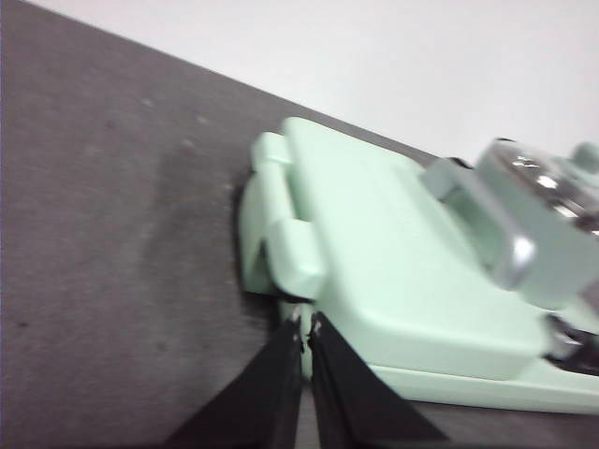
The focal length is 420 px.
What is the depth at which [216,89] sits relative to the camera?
2.032ft

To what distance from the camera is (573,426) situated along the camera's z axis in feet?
1.197

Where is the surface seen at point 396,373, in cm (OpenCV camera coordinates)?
(5.2, 8.6, 24.7)

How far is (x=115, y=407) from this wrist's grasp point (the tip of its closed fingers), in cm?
14.9

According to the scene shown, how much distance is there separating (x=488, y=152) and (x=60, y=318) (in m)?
0.375

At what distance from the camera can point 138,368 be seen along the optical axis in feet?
0.777

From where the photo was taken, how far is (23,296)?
0.785 feet

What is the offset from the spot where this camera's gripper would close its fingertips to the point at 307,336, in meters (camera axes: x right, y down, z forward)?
(-0.001, 0.032, 0.112)

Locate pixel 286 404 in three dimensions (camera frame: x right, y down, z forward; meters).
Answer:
(-0.004, 0.038, 0.090)

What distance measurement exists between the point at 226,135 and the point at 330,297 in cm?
33.7

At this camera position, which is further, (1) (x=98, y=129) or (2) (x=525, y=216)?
(1) (x=98, y=129)

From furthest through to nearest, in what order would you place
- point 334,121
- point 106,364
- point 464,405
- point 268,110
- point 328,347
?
point 334,121 > point 268,110 > point 464,405 > point 106,364 > point 328,347

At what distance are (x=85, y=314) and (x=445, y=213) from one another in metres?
0.281

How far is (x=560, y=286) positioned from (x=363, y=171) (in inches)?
7.98

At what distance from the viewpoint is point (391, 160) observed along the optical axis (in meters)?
0.425

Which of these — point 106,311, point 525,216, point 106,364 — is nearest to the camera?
point 106,364

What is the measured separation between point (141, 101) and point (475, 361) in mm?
430

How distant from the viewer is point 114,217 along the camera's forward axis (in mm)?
319

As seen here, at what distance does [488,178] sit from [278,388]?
361 mm

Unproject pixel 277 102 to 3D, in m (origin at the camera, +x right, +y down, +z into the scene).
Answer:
(-0.048, -0.200, 0.695)

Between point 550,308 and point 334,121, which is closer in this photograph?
point 550,308

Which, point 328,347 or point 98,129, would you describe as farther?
point 98,129

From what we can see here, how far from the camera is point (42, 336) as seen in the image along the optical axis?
0.745 ft

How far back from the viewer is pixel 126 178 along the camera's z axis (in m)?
0.363

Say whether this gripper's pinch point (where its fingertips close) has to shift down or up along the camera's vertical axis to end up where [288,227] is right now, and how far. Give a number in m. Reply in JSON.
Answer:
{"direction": "up", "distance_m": 0.028}

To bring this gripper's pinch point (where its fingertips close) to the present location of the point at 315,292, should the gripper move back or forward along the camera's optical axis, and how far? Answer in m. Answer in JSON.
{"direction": "forward", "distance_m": 0.121}

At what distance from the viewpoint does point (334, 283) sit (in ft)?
0.776
